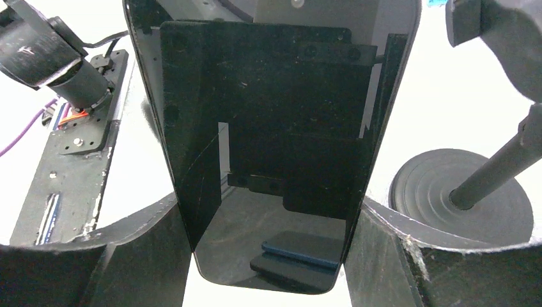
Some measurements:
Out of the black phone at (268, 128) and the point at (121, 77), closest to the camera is the black phone at (268, 128).
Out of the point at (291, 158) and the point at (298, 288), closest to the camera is the point at (291, 158).
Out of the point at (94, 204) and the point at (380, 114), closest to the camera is the point at (380, 114).
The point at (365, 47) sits 0.069 m from the camera.
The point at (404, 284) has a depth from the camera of 0.072 m.
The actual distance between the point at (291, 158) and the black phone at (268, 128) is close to 0.013 m.
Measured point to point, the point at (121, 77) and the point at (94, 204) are 0.212 m apart.
